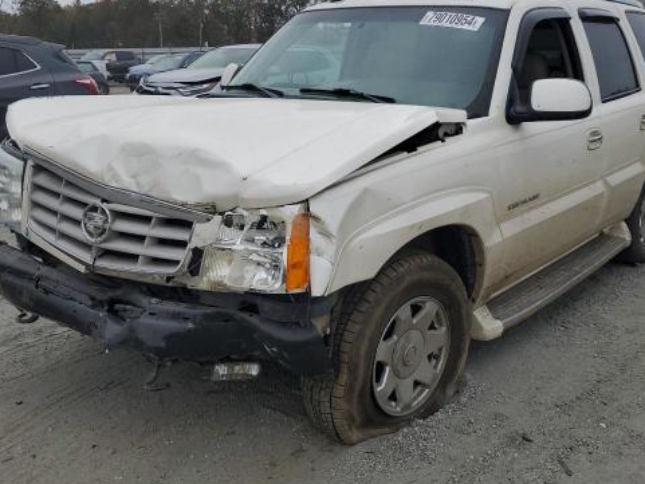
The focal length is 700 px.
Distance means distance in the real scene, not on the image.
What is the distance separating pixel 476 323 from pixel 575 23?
6.92 ft

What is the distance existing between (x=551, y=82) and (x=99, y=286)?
7.47 ft

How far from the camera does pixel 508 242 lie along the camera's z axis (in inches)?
139

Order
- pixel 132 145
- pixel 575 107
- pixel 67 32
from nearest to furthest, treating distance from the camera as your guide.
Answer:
pixel 132 145 → pixel 575 107 → pixel 67 32

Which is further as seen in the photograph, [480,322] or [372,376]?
[480,322]

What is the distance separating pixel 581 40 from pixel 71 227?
10.5ft

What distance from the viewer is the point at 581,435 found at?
322cm

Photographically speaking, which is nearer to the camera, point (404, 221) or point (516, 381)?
point (404, 221)

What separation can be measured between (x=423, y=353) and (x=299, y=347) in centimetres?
83

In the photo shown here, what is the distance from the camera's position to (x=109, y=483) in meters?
2.93

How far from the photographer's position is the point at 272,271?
2509 mm

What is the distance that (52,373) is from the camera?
387cm

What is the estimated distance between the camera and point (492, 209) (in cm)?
337

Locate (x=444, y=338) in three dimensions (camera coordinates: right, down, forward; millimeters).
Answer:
(572, 452, 3292)

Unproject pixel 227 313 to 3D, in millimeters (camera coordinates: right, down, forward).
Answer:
(-348, 260, 2612)

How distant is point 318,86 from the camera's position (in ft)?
12.3

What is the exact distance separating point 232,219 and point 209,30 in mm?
57705

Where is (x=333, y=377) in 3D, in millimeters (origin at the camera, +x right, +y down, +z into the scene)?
(44, 542, 2839)

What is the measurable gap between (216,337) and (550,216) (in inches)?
84.6

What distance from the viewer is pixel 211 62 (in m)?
14.4

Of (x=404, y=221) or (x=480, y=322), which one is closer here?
(x=404, y=221)

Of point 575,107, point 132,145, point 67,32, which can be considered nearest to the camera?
point 132,145

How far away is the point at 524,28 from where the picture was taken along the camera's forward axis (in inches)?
146
